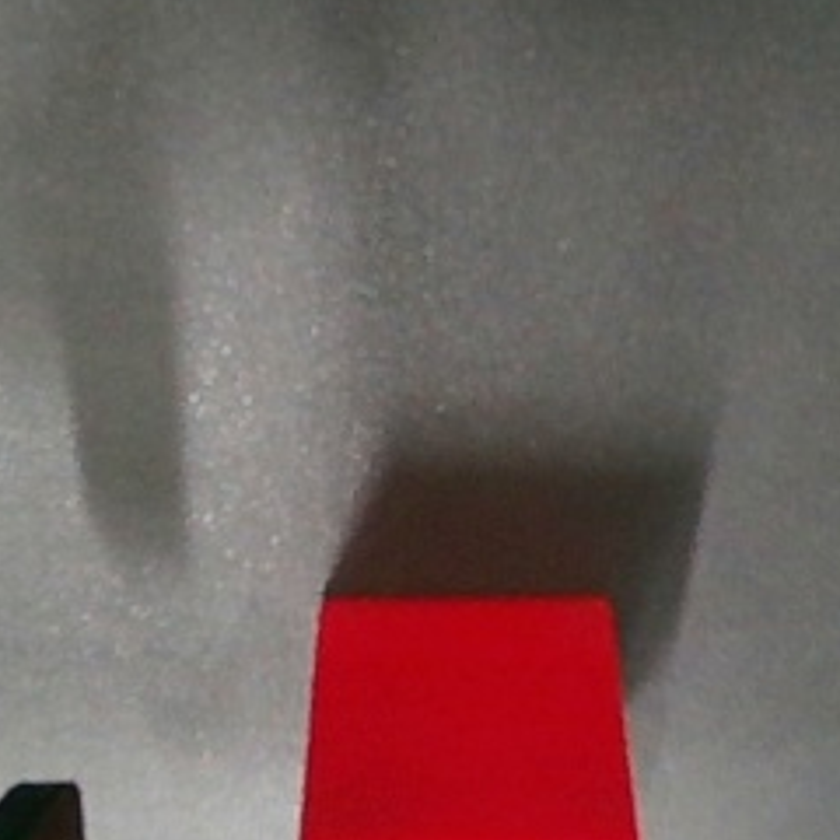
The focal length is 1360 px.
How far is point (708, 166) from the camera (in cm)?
13.0
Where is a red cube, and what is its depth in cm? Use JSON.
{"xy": [470, 796], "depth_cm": 14.3}
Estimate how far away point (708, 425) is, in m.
0.151
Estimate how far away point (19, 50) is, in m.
0.119
